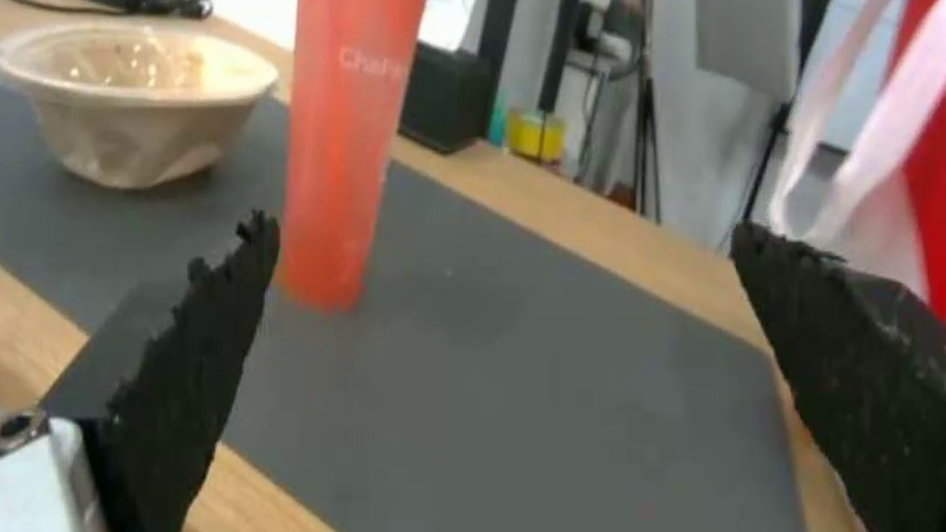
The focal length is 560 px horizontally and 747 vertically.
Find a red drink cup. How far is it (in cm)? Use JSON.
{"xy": [360, 5], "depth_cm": 30.1}
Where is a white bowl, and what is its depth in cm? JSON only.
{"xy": [139, 107], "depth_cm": 37.9}
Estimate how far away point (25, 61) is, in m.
0.385
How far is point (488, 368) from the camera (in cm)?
36.6
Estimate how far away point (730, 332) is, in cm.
52.3
